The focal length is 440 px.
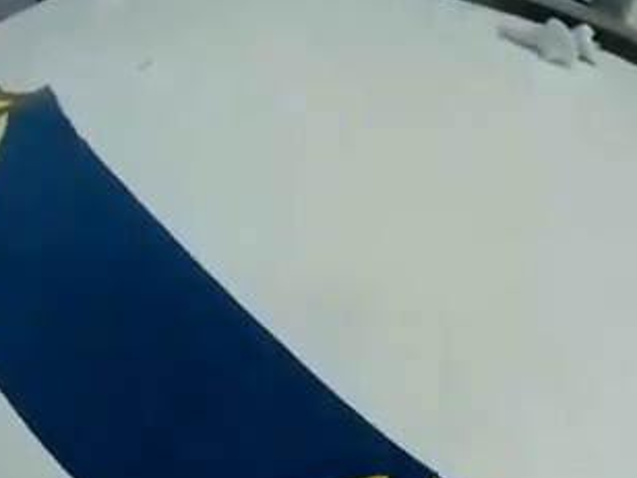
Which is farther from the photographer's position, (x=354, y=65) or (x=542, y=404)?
(x=354, y=65)

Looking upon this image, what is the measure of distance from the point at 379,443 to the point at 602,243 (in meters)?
0.197

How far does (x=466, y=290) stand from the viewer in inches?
8.02

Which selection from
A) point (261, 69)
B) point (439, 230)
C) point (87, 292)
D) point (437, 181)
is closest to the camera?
point (87, 292)

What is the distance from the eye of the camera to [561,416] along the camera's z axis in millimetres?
154

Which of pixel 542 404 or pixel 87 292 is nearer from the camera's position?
pixel 542 404

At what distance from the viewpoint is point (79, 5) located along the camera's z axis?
0.666m

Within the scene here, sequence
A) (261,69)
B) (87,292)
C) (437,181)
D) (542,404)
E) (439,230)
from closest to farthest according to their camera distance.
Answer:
(542,404) → (87,292) → (439,230) → (437,181) → (261,69)

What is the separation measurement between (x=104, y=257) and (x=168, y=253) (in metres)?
0.036

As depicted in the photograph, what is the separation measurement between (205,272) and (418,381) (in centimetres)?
11.0

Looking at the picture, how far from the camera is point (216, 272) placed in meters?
0.207

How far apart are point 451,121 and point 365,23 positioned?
0.890ft

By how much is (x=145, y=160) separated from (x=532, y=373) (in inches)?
10.18

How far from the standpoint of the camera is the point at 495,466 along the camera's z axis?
0.140 metres

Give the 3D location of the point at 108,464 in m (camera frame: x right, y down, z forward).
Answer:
(-0.082, 0.079, 0.134)

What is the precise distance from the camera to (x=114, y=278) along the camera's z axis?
19.7 cm

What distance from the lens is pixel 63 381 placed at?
15.7cm

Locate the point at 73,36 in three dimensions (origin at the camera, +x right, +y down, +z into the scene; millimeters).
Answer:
(-357, -288, 503)

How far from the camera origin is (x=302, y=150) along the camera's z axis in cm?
28.5

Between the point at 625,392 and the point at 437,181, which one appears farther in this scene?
the point at 437,181

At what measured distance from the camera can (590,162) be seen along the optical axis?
1.023ft

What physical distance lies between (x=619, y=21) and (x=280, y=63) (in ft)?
5.820

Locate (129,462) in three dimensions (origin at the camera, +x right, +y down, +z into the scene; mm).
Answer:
(-73, 78, 136)
